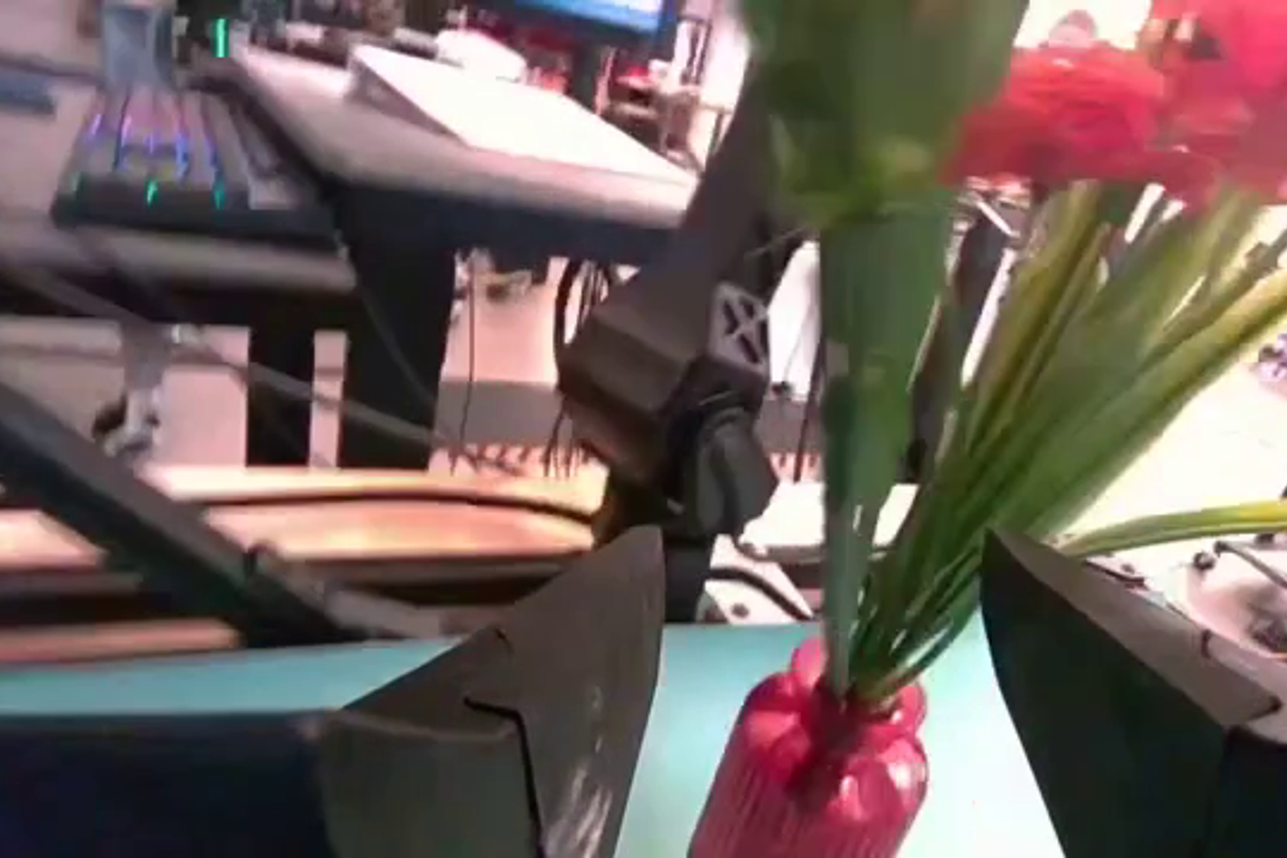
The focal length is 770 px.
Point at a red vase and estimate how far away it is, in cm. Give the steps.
Position in the image: (821, 785)
Edges: (729, 738), (916, 811)
Span in pixels = √((916 - 729)² + (811 - 738)²) = 201 px
True span ≈ 4.8 cm
Distance from the camera = focal length · true span / span in pixels = 770 · 4.8 / 201 = 18.4 cm
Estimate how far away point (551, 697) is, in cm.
6.4
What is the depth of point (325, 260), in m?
0.56
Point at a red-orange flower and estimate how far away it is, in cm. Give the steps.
Position in the image: (1064, 129)
Edges: (973, 113), (1159, 113)
Span in pixels = 1159 - 973 = 186 px
True span ≈ 2.7 cm
Distance from the camera = focal length · true span / span in pixels = 770 · 2.7 / 186 = 11.2 cm
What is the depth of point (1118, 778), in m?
0.07
